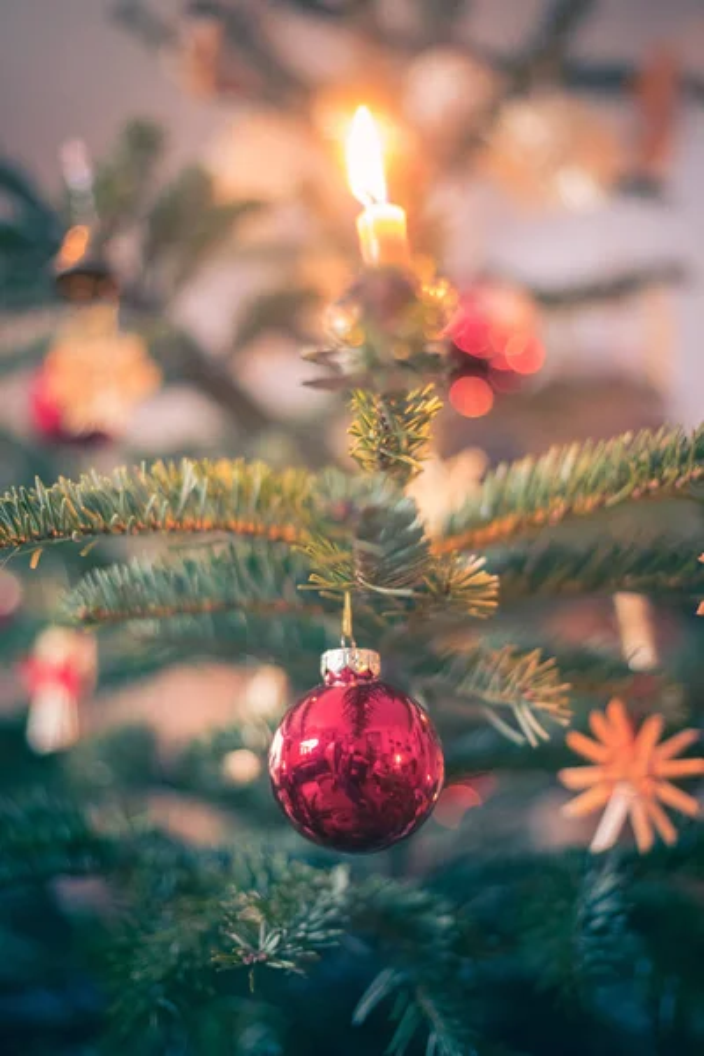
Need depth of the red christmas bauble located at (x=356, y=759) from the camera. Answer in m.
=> 0.433 metres
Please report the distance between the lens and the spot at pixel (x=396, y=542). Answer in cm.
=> 44.0 centimetres
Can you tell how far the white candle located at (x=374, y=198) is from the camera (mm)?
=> 470 millimetres
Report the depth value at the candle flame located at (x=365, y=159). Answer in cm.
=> 46.9 centimetres
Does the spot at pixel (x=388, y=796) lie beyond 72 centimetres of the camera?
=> nope
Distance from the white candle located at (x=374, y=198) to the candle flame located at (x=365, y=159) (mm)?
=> 16 millimetres
